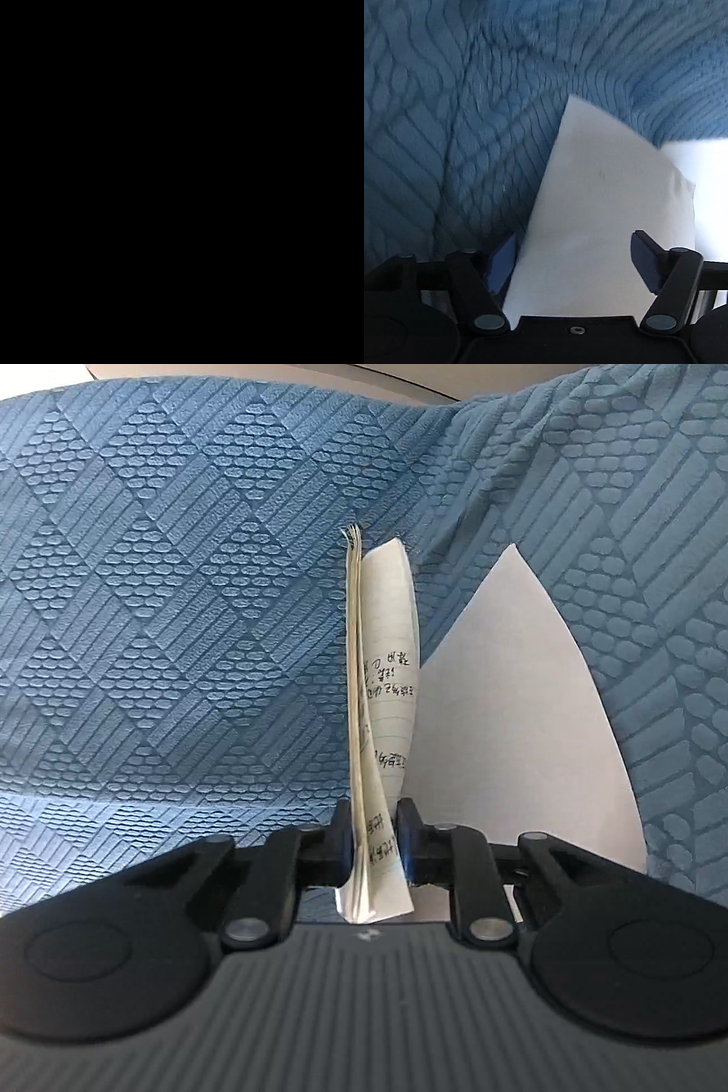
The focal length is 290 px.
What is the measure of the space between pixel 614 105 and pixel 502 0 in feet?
0.577

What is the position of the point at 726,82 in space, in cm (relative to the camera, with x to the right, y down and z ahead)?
(17.0, -9.5, 22.9)

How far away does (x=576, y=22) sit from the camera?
0.543 ft

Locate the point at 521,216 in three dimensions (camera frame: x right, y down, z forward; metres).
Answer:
(-0.017, 0.024, 0.203)

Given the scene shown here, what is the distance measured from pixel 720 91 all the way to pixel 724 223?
0.305m

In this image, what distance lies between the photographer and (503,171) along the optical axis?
190mm

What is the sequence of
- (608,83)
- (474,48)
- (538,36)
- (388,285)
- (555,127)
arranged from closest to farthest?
1. (388,285)
2. (474,48)
3. (538,36)
4. (555,127)
5. (608,83)

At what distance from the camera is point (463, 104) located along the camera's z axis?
15.8cm

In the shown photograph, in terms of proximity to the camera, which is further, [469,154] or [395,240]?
[469,154]

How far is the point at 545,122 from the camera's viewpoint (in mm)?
215

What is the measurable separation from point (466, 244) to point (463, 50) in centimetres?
11.2

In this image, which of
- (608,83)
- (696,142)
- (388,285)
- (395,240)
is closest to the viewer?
(388,285)

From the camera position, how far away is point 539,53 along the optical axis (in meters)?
0.196

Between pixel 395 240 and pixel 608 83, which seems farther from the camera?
pixel 608 83

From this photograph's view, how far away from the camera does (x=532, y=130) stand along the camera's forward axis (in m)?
0.207

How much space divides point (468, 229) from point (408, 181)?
51mm

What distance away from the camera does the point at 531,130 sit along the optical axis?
20.6 cm

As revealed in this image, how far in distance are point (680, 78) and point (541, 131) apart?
144 mm

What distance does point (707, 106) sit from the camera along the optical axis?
29.5cm

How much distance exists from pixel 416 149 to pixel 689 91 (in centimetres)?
26.0

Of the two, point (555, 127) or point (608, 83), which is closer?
point (555, 127)

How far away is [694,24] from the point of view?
0.491 feet

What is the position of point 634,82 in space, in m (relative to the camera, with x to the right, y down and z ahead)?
(0.085, -0.098, 0.267)
